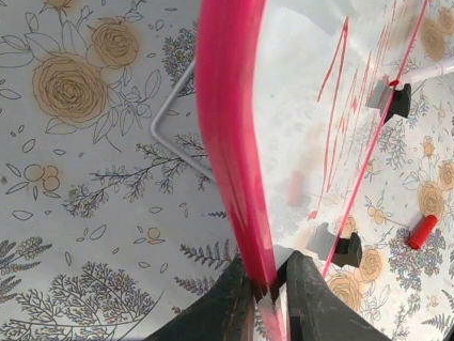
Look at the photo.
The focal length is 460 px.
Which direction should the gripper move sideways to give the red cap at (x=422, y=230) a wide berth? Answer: Left.
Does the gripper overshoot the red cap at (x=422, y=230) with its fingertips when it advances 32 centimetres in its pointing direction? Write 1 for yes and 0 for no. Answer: 1
